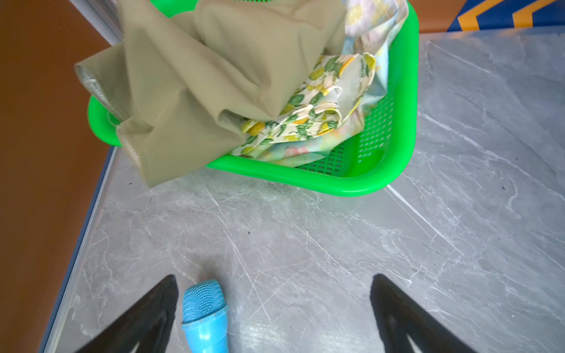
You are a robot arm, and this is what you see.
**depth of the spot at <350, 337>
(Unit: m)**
Approximately 0.219 m

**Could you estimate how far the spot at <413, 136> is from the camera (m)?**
Approximately 0.184 m

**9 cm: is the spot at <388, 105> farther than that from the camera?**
Yes

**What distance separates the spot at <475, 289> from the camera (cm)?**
Approximately 22.0 cm

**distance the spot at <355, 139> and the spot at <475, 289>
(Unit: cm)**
Approximately 20.8 cm

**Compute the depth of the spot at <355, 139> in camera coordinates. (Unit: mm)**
Approximately 280 mm

